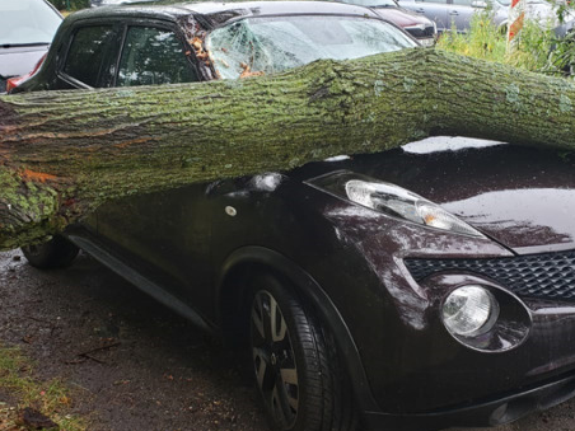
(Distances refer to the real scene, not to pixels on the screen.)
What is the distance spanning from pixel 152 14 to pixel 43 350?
1863mm

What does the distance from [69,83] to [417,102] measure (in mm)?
2488

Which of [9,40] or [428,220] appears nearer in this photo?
[428,220]

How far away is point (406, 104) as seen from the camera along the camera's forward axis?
280cm

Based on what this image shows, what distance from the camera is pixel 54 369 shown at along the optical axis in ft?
11.5

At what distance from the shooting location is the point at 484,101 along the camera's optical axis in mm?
2868

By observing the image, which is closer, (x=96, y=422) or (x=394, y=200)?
(x=394, y=200)

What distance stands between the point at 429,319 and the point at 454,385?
0.24 metres

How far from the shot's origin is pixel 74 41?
462 cm

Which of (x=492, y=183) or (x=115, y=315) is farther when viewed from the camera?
(x=115, y=315)

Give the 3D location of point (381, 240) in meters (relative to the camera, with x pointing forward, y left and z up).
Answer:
(2.37, -0.32, -0.09)

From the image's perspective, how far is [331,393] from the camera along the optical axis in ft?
8.38

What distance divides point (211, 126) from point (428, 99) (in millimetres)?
903

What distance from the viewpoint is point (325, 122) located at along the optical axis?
2.67m

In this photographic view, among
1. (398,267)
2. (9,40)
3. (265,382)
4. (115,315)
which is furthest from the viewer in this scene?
(9,40)

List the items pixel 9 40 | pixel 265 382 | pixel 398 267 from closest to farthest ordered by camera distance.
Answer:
pixel 398 267 < pixel 265 382 < pixel 9 40

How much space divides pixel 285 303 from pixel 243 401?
80 centimetres

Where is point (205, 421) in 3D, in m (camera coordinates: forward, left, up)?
(3.08, 0.35, -0.88)

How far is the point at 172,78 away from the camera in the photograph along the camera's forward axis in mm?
3568

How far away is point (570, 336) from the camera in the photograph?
233 cm

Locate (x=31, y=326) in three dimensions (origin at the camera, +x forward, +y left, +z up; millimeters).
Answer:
(4024, 1405, -607)

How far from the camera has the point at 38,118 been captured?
2274 millimetres

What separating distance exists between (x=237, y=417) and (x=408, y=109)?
1502 mm
